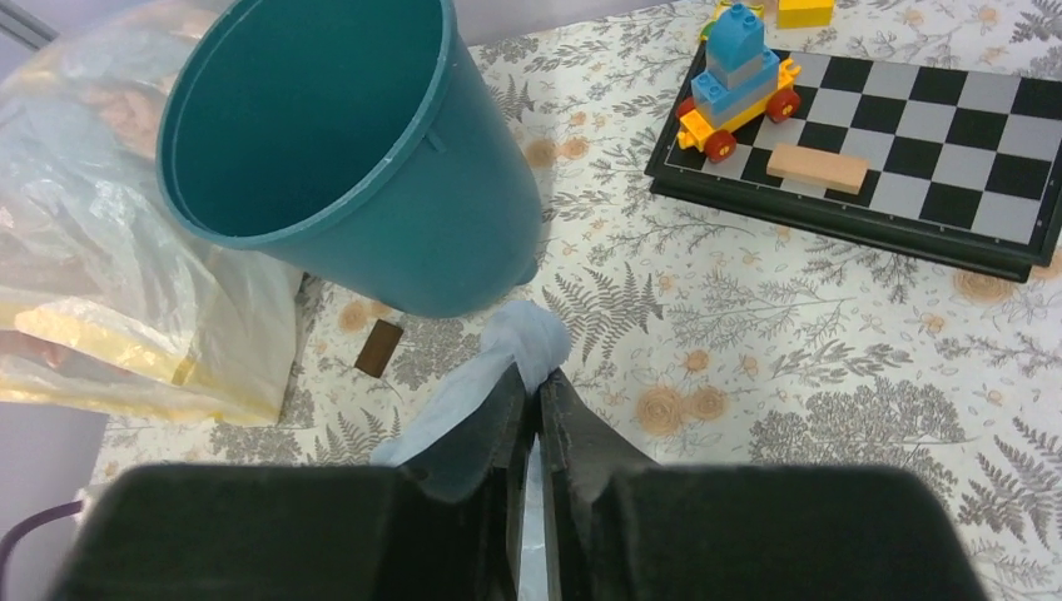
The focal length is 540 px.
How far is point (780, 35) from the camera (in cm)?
55.7
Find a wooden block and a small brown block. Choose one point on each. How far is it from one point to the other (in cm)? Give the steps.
Wooden block: at (820, 168), depth: about 45.2 cm
Small brown block: at (385, 337), depth: about 59.4 cm
Offset in the image plane: about 43.2 cm
Depth offset = 59.4 - 45.2 = 14.2 cm
Distance = sqrt(offset in the image plane^2 + depth offset^2) = sqrt(43.2^2 + 14.2^2) = 45.5 cm
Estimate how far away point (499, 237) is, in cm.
46.5
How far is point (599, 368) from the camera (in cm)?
51.7
